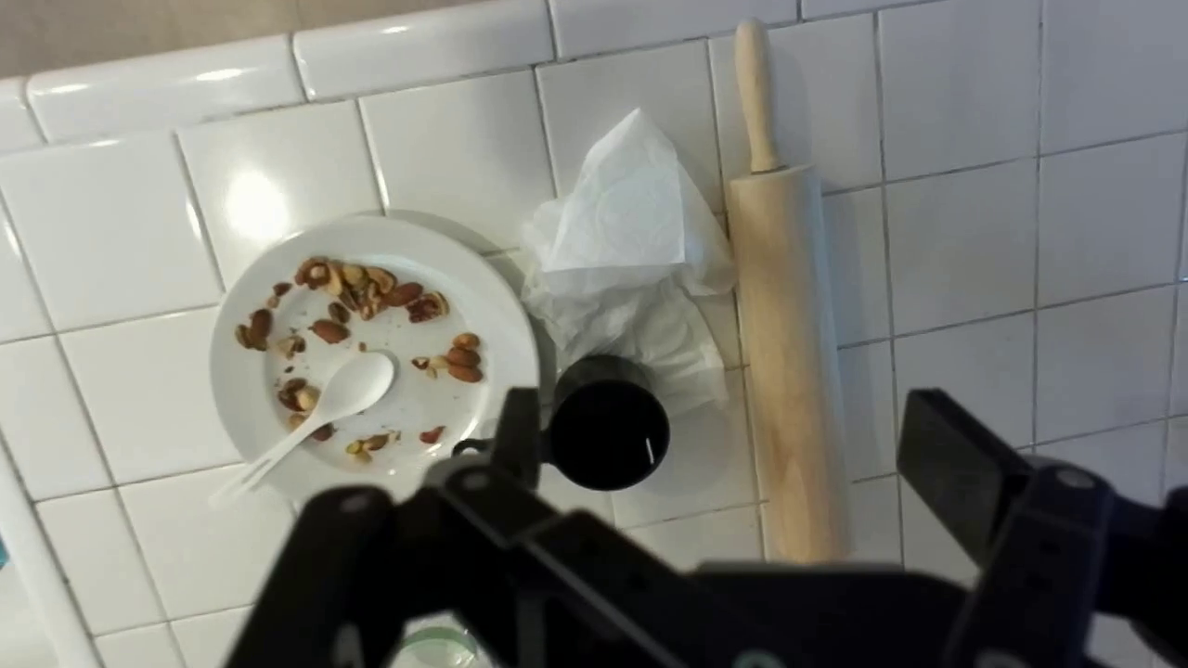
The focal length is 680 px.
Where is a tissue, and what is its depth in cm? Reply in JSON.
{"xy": [632, 213], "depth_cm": 39.6}
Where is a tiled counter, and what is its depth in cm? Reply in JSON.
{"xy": [961, 233], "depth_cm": 48.1}
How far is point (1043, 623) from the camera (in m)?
0.076
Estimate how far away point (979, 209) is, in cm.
47.8
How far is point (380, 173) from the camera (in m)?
0.432
